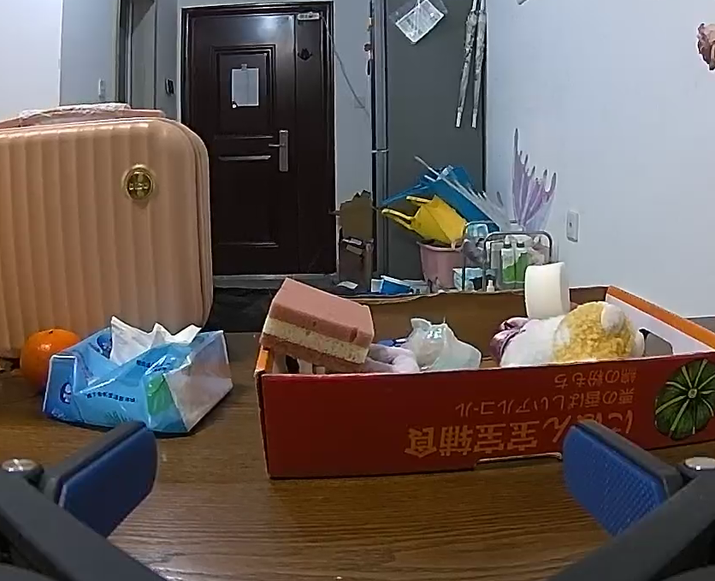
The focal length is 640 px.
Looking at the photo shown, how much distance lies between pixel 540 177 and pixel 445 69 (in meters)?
1.066

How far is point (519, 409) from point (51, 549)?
1.167 feet

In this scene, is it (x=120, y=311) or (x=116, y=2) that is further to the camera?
(x=116, y=2)

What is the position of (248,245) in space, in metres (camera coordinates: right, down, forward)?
(-0.868, -0.359, 5.044)

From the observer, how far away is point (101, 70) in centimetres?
311.0

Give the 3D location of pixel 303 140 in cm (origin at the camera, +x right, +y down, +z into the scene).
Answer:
(-42.5, -116.4, 489.2)

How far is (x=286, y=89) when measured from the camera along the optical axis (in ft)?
15.765

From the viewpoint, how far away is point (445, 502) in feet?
1.201

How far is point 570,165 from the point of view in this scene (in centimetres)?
203.5

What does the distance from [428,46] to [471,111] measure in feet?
1.314

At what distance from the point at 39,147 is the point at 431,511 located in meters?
0.477

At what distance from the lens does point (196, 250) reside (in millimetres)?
613

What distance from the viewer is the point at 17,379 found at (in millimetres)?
564

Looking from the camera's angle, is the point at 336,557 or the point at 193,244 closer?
the point at 336,557

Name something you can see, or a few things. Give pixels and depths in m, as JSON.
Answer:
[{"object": "red cardboard box", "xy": [494, 422], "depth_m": 0.395}, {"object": "wooden bench", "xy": [366, 537], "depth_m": 0.333}, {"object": "tissue pack", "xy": [139, 385], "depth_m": 0.464}]

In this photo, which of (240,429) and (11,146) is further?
(11,146)

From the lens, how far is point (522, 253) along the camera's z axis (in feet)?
7.021

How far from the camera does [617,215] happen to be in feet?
5.499
